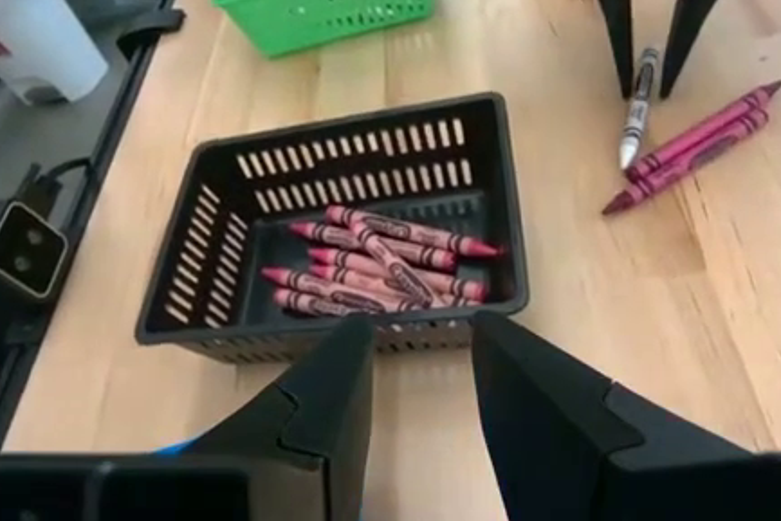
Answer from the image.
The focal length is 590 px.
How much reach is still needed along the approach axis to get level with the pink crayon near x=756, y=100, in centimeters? Approximately 18.7 centimeters.
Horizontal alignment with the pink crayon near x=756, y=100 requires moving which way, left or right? Right.
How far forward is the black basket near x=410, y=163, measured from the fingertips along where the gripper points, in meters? Approximately 0.186 meters.
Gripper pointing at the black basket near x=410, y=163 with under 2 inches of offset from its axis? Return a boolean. True
